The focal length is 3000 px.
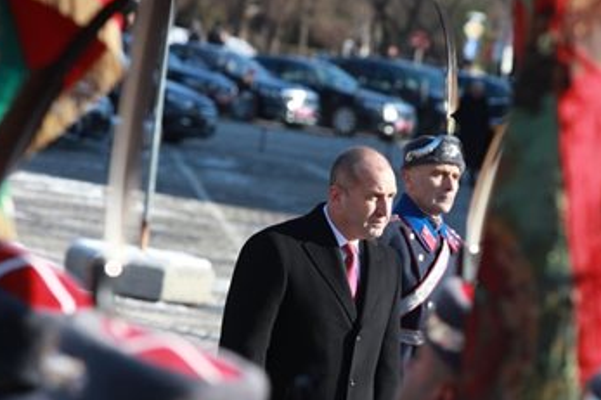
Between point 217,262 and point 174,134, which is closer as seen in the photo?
point 217,262

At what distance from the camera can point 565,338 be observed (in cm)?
575

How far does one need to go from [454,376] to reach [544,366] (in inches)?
33.0

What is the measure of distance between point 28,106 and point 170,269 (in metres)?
14.8

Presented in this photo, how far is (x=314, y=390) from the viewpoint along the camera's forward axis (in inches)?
395

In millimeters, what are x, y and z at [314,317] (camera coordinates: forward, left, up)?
(10181, -47, -400)

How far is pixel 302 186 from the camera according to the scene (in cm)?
3969

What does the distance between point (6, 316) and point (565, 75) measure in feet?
3.85

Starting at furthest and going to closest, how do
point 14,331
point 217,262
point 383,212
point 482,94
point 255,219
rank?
point 482,94
point 255,219
point 217,262
point 383,212
point 14,331

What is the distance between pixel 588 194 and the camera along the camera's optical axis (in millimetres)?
5823

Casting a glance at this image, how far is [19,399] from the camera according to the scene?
5799 mm

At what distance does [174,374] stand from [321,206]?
5599mm

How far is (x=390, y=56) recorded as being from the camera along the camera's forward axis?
79.6 m

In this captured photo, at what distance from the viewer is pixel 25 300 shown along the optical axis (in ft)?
19.1

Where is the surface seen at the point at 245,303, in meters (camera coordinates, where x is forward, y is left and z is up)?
(10.11, 0.19, -0.35)

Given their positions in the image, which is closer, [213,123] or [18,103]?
[18,103]

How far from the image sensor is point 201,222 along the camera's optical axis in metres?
30.1

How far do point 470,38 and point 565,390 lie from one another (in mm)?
71652

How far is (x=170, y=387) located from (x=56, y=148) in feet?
116

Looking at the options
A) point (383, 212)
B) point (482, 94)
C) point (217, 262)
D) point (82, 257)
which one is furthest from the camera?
point (482, 94)

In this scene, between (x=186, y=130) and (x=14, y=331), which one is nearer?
(x=14, y=331)

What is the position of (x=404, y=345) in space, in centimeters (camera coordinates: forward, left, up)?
(1133, -39, -55)

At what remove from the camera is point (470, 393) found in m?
5.92
